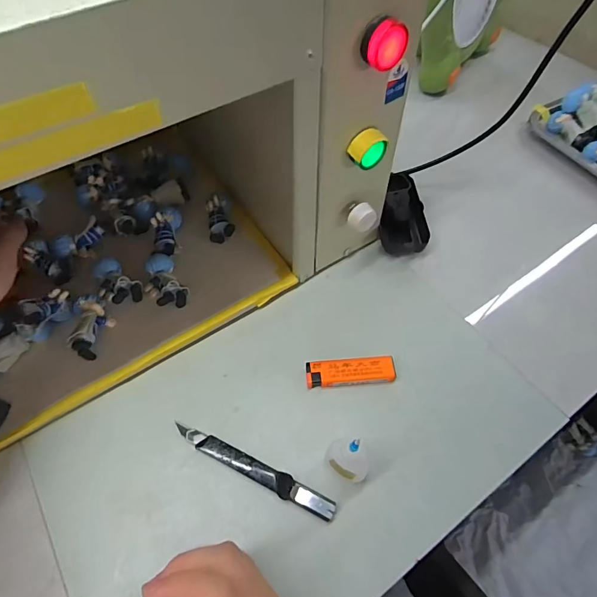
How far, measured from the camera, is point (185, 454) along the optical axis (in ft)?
1.090

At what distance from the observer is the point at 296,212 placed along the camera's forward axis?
0.339 metres

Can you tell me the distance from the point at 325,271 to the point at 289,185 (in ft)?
0.429

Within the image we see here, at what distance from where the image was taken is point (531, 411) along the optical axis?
348 millimetres

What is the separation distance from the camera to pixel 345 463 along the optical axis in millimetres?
312

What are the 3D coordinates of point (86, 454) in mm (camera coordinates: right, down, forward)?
(-176, 129, 331)

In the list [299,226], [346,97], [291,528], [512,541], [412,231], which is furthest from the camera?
[512,541]

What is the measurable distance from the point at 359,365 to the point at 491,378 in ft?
0.408

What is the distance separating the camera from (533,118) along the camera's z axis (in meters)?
0.522

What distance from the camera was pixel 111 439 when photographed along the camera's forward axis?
1.106 feet

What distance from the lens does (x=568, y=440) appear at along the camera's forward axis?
2.189ft

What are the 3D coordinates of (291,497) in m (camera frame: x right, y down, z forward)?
(-0.005, 0.153, 0.306)

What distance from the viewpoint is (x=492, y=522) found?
57.8cm

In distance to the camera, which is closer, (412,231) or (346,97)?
(346,97)

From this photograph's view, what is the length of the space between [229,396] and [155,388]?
66 millimetres

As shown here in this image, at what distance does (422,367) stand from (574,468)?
1.560ft

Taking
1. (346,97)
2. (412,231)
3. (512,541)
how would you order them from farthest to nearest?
1. (512,541)
2. (412,231)
3. (346,97)

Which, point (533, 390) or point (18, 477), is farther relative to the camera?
point (533, 390)

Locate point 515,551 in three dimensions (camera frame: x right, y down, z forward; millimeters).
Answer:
(308, 359, 563)

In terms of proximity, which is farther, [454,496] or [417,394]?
[417,394]

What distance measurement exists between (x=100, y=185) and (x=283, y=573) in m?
0.427

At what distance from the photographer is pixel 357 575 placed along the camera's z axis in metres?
0.286

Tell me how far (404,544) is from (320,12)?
0.357 metres
